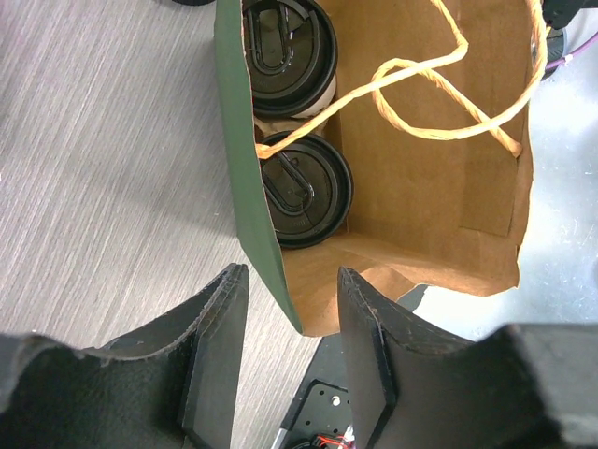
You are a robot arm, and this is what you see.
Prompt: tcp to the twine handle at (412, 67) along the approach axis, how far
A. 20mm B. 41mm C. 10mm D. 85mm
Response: B

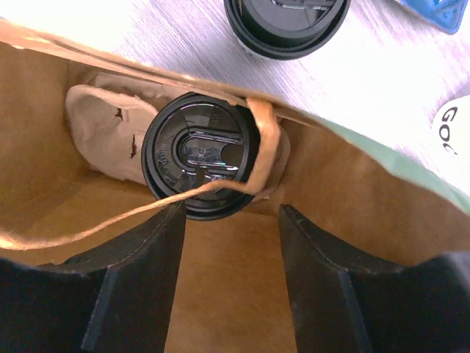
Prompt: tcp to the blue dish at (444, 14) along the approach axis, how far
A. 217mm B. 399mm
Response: A

